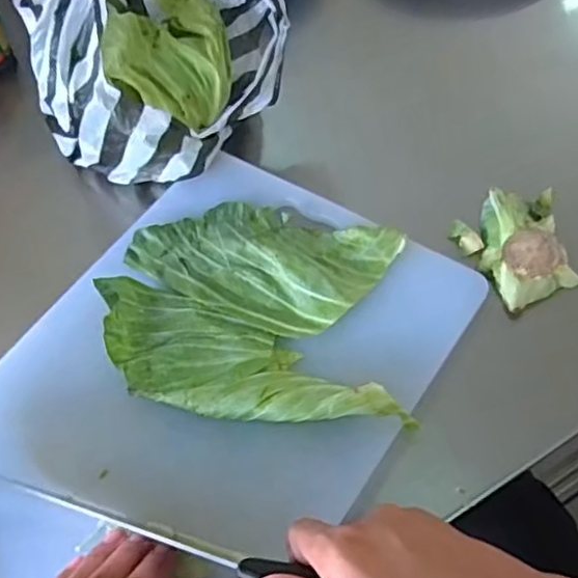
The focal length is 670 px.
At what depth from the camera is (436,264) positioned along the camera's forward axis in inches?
16.10

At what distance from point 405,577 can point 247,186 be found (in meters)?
0.293

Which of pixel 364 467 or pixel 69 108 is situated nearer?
pixel 364 467

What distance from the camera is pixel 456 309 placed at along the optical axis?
0.388 m

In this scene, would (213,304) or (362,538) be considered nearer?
(362,538)

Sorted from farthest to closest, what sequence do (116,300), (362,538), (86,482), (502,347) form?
(502,347) > (116,300) > (86,482) > (362,538)

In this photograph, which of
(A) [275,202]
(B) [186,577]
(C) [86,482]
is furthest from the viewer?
(A) [275,202]

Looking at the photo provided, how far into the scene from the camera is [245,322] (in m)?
0.404

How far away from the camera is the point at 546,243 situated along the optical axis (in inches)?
15.52

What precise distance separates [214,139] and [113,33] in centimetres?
9.1

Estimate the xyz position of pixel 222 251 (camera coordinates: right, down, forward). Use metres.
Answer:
(-0.043, -0.024, 0.430)

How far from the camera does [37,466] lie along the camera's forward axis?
37.1cm

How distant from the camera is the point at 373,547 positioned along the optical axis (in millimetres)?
253

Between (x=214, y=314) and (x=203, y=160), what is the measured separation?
11.5 cm

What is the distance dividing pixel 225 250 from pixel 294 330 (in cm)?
7.5

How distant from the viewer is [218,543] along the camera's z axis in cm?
34.1

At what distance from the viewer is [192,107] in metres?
0.432

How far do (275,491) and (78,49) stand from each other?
29.8 centimetres

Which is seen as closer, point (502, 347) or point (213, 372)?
point (213, 372)

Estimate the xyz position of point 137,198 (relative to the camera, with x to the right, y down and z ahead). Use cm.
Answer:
(-11.3, -6.8, 50.0)

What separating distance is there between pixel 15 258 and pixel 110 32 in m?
0.391

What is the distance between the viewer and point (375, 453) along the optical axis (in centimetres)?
35.9

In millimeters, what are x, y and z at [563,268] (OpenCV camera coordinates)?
(166, -13, 396)
